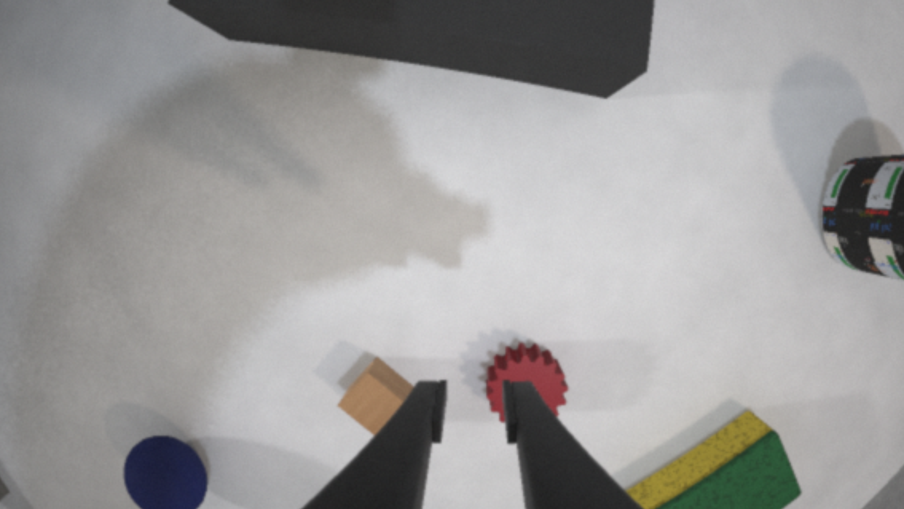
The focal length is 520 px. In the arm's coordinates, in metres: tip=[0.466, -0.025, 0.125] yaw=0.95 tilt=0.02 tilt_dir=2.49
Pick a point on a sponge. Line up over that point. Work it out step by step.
Sponge: pixel (721, 487)
Where the gripper would land: (475, 298)
Offset right in the picture ≈ 0.143 m
Offset up in the picture ≈ -0.112 m
Picture right, in the arm's axes = (cos(yaw), sin(yaw)) = (cos(0.95), sin(0.95)) = (0.582, 0.813)
Picture up, in the arm's axes = (-sin(yaw), cos(yaw)) = (-0.813, 0.582)
Move = offset right × picture right + offset up × picture up = 0.143 × (0.582, 0.813) + (-0.112) × (-0.813, 0.582) = (0.174, 0.051) m
Goal = tip + move = (0.466, -0.025) + (0.174, 0.051) = (0.640, 0.026) m
Length of the move = √(0.174² + 0.051²) = 0.181 m
Already lined up (within 0.02 m)? 0.181 ≥ 0.02, so no
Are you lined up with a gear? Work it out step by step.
Gear: pixel (526, 370)
Where the gripper would land: (475, 298)
Offset right in the picture ≈ 0.027 m
Offset up in the picture ≈ -0.034 m
Picture right, in the arm's axes = (cos(yaw), sin(yaw)) = (cos(0.95), sin(0.95)) = (0.582, 0.813)
Picture up, in the arm's axes = (-sin(yaw), cos(yaw)) = (-0.813, 0.582)
Move = offset right × picture right + offset up × picture up = 0.027 × (0.582, 0.813) + (-0.034) × (-0.813, 0.582) = (0.043, 0.002) m
Goal = tip + move = (0.466, -0.025) + (0.043, 0.002) = (0.509, -0.023) m
Length of the move = √(0.043² + 0.002²) = 0.043 m
Lined up (within 0.02 m)? 0.043 ≥ 0.02, so no
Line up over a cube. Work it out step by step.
Cube: pixel (375, 396)
Where the gripper would land: (475, 298)
Offset right in the picture ≈ -0.052 m
Offset up in the picture ≈ -0.048 m
Picture right, in the arm's axes = (cos(yaw), sin(yaw)) = (cos(0.95), sin(0.95)) = (0.582, 0.813)
Picture up, in the arm's axes = (-sin(yaw), cos(yaw)) = (-0.813, 0.582)
Move = offset right × picture right + offset up × picture up = -0.052 × (0.582, 0.813) + (-0.048) × (-0.813, 0.582) = (0.009, -0.070) m
Goal = tip + move = (0.466, -0.025) + (0.009, -0.070) = (0.475, -0.095) m
Length of the move = √(0.009² + (-0.070)²) = 0.071 m
Already lined up (within 0.02 m)? 0.071 ≥ 0.02, so no
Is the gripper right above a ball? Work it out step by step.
Ball: pixel (165, 477)
Where the gripper would land: (475, 298)
Offset right in the picture ≈ -0.180 m
Offset up in the picture ≈ -0.111 m
Picture right, in the arm's axes = (cos(yaw), sin(yaw)) = (cos(0.95), sin(0.95)) = (0.582, 0.813)
Picture up, in the arm's axes = (-sin(yaw), cos(yaw)) = (-0.813, 0.582)
Move = offset right × picture right + offset up × picture up = -0.180 × (0.582, 0.813) + (-0.111) × (-0.813, 0.582) = (-0.015, -0.211) m
Goal = tip + move = (0.466, -0.025) + (-0.015, -0.211) = (0.451, -0.236) m
Length of the move = √((-0.015)² + (-0.211)²) = 0.212 m
Lined up (within 0.02 m)? 0.212 ≥ 0.02, so no
